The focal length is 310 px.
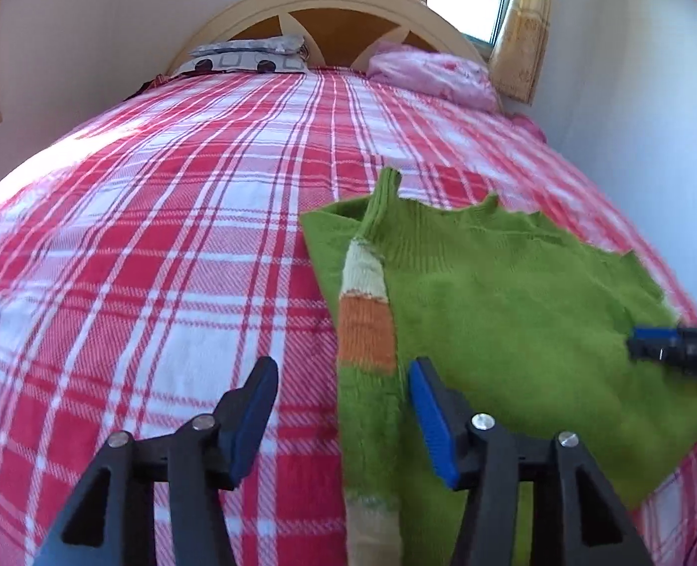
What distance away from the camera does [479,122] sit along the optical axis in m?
0.765

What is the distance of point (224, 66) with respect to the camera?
937 mm

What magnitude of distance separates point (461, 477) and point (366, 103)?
75.4 cm

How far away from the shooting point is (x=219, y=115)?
18.12 inches

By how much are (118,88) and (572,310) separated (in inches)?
83.26

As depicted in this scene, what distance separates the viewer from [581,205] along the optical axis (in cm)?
42.7

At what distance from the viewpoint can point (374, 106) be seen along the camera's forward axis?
628 mm

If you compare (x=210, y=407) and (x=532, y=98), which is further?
(x=532, y=98)

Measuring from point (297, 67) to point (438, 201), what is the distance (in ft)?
3.713

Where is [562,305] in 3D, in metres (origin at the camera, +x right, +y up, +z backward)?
(0.157, -0.016, -0.183)

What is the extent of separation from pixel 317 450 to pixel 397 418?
3.8 cm

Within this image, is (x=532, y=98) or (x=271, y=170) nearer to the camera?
(x=271, y=170)

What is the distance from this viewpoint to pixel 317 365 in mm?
149

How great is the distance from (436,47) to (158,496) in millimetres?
1779

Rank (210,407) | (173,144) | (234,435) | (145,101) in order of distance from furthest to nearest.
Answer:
(145,101)
(173,144)
(210,407)
(234,435)

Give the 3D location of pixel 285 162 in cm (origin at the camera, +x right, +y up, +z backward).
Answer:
(-6.9, 13.1, -31.0)

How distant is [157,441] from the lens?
0.219 feet

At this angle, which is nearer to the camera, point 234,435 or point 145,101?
point 234,435

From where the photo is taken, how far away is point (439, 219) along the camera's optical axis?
0.236 meters

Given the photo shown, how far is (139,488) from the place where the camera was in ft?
0.167

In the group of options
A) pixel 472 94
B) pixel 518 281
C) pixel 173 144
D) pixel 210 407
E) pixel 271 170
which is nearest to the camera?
pixel 210 407

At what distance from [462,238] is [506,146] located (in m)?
0.556

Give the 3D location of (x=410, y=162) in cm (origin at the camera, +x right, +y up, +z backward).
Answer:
(7.8, 15.1, -35.5)
